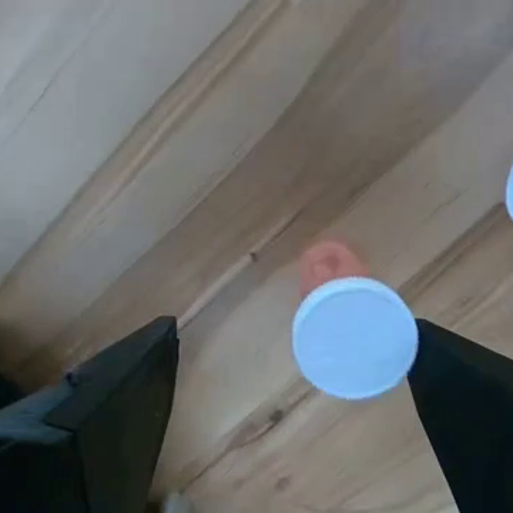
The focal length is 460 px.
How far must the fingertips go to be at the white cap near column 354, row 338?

20 millimetres, roughly.

